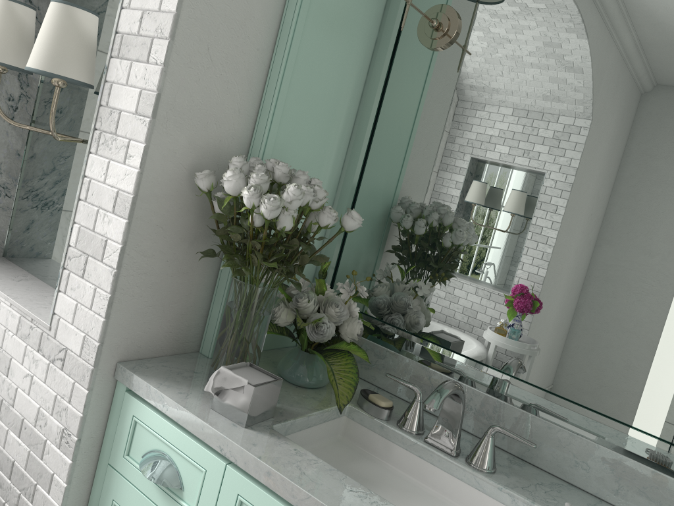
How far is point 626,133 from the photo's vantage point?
158 cm

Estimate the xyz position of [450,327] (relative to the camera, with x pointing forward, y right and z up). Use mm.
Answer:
(1822, 355, -308)

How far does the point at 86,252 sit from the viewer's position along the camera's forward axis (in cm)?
159

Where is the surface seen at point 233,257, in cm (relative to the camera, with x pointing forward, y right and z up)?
(152, -27, -8)

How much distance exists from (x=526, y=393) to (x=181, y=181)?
114 centimetres

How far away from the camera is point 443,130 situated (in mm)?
1884

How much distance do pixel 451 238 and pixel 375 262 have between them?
0.94 ft

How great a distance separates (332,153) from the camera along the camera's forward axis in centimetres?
201

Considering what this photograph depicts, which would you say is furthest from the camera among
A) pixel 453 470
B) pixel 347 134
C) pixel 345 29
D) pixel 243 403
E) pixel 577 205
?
pixel 347 134

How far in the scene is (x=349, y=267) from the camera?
205 centimetres

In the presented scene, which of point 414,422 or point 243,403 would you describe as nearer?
point 243,403

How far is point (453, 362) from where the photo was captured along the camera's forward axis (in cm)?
179

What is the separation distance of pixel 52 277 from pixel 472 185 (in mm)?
1445

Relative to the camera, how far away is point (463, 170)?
1837 mm

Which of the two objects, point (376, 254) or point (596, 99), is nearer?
point (596, 99)

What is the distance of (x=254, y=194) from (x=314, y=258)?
1.02ft

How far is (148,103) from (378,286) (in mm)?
947

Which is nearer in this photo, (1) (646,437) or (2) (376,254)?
(1) (646,437)

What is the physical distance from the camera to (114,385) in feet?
5.27

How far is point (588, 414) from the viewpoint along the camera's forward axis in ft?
5.14

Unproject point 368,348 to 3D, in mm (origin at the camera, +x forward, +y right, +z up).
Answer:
(1968, 105, -406)

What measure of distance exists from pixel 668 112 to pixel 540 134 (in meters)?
0.33

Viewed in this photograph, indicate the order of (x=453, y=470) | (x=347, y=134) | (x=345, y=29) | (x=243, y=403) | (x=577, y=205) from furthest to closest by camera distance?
(x=347, y=134) → (x=345, y=29) → (x=577, y=205) → (x=453, y=470) → (x=243, y=403)
